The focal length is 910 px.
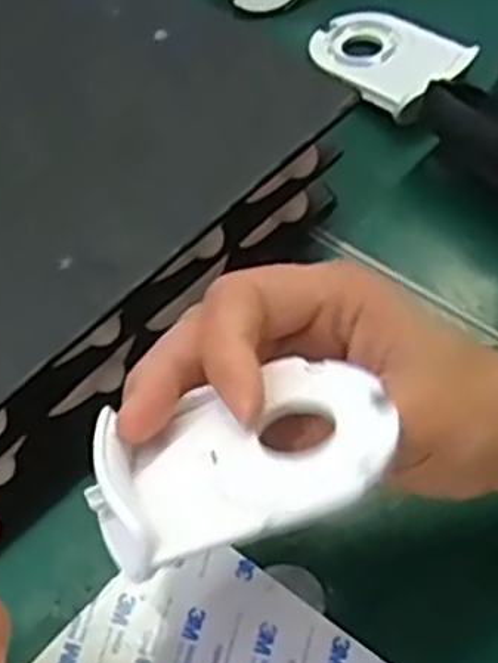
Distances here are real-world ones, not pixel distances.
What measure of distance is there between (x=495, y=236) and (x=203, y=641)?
239 millimetres

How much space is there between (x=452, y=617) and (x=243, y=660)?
3.11 inches

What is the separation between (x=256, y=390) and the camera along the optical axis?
0.813 feet

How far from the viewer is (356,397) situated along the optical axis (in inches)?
9.91

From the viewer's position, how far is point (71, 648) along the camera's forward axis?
1.053 feet

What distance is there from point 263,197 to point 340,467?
0.678 ft

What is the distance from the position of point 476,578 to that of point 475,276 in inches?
5.95

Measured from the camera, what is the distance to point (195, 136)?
0.395 meters

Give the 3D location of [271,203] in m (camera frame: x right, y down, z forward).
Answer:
(0.009, -0.054, 0.420)

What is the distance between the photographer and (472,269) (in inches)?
17.29

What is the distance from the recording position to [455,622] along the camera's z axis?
32.8 cm

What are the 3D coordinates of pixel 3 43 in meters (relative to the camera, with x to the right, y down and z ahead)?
(-0.110, -0.125, 0.433)

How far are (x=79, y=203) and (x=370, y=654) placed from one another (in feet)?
0.687

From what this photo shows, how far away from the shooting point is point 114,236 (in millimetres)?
366

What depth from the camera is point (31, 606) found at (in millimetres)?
330

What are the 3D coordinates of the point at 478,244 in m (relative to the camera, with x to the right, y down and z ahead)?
(0.106, -0.038, 0.451)

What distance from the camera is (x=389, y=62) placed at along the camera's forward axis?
513 mm
